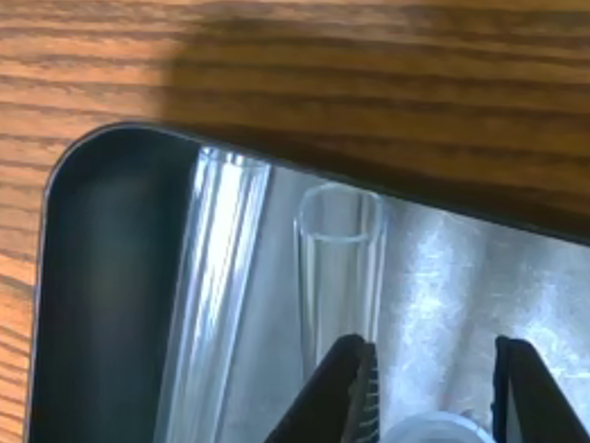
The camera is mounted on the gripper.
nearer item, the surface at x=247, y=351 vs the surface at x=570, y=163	the surface at x=570, y=163
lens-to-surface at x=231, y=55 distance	0.186 meters
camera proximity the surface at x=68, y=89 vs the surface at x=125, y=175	the surface at x=125, y=175
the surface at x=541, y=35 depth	0.157 meters
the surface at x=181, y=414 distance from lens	0.211 meters
